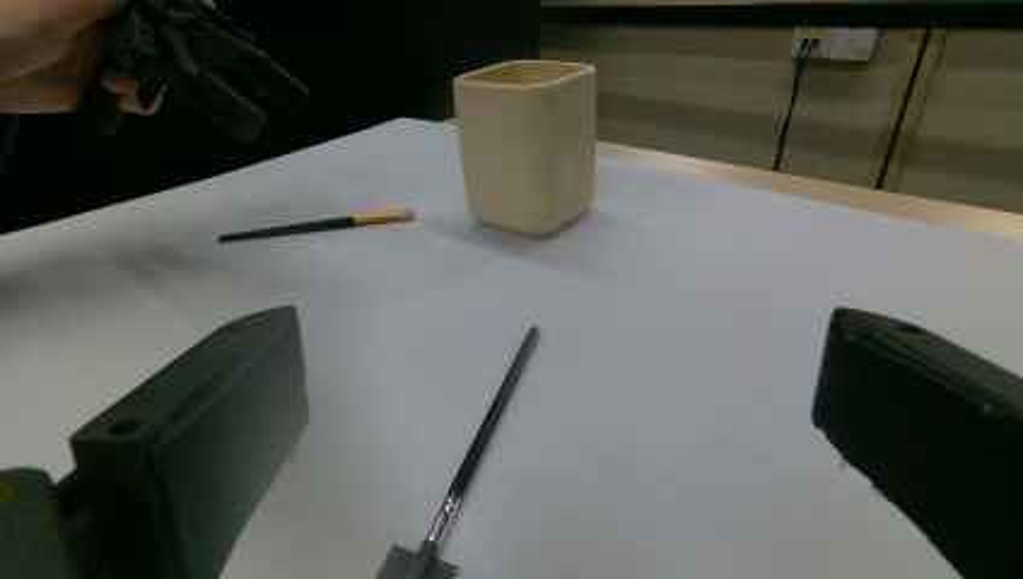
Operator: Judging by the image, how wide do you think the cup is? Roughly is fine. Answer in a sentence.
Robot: The true width of the cup is 96 mm.
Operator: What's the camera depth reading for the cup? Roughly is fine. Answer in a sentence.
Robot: Along the camera's viewing axis, the cup is 329 mm out.
